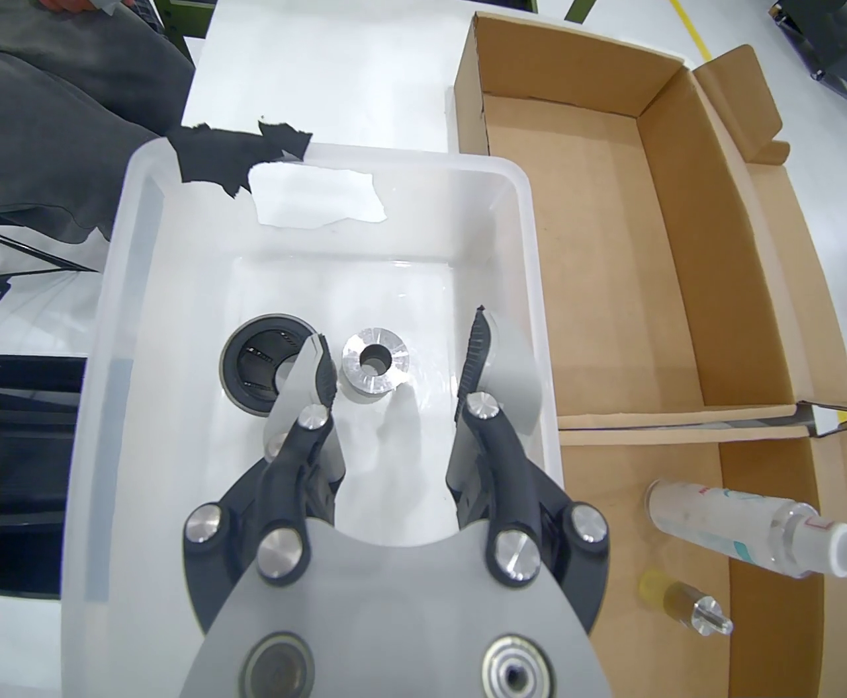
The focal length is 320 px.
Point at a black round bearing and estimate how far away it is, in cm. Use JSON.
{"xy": [261, 364], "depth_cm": 17.9}
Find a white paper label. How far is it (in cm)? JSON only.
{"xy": [316, 197], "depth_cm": 18.2}
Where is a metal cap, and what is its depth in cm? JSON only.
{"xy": [687, 605], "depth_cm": 17.7}
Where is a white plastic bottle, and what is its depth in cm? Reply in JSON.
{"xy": [729, 525], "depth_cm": 16.6}
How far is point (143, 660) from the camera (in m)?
0.166
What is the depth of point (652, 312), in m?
0.267
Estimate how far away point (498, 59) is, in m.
0.267
